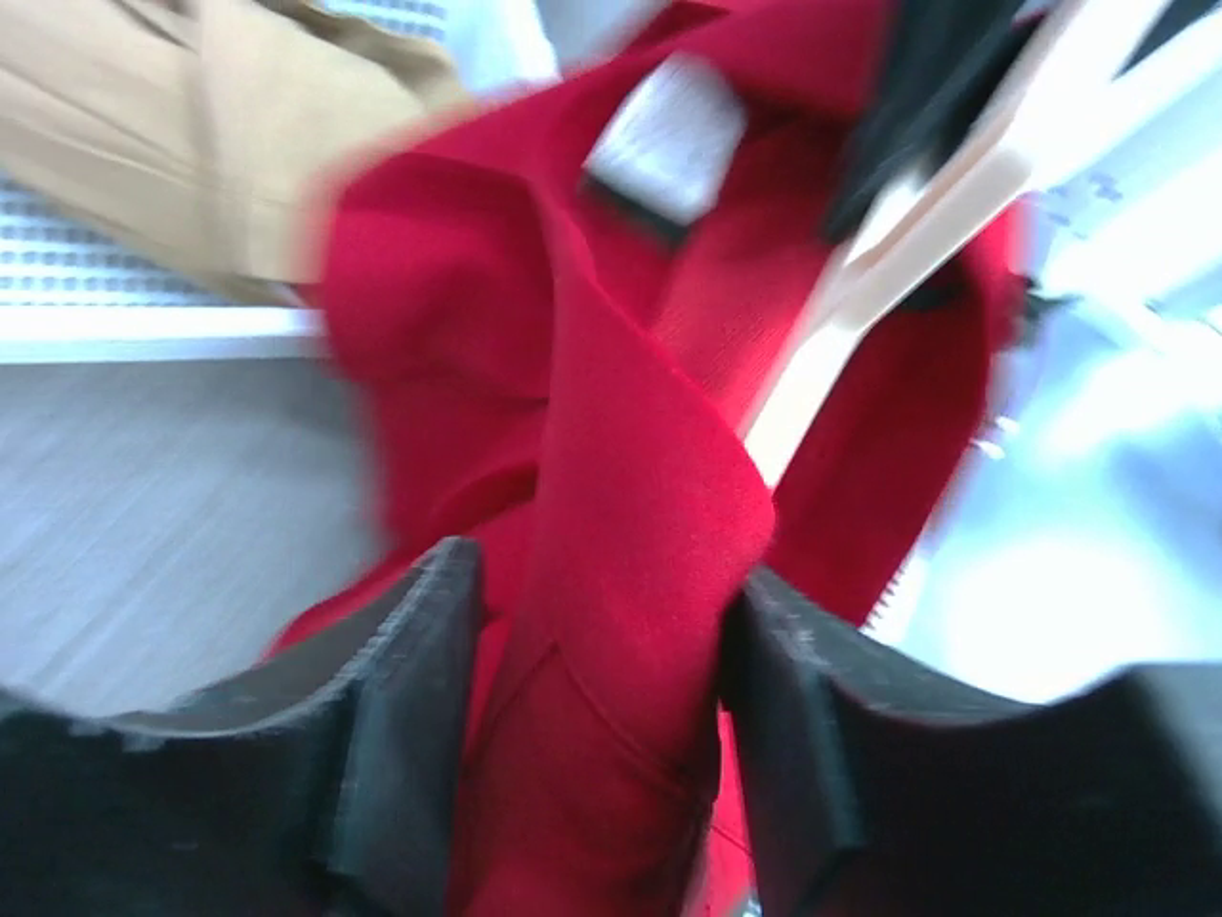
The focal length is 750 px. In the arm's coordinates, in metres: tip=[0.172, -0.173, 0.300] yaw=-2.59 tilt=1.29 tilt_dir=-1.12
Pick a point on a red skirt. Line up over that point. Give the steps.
Red skirt: at (631, 478)
Spot straight below the gripper: (596, 554)
Offset right in the picture: about -0.007 m, ignoring height (the point only appears right of the landing spot because of the viewpoint)
Offset up in the picture: about 0.001 m
Picture right, in the arm's axes = (cos(yaw), sin(yaw)) = (cos(-2.59), sin(-2.59)) = (-0.852, -0.524)
Picture up, in the arm's axes = (-sin(yaw), cos(yaw)) = (0.524, -0.852)
Move = offset right * picture right + offset up * picture up = -0.007 * (-0.852, -0.524) + 0.001 * (0.524, -0.852) = (0.006, 0.003) m
Target = tip + move = (0.172, -0.173) + (0.006, 0.003) = (0.178, -0.170) m
Distance to move = sqrt(0.006^2 + 0.003^2) = 0.007 m
Lined up to begin with (within 0.02 m)? 0.007 < 0.02, so yes
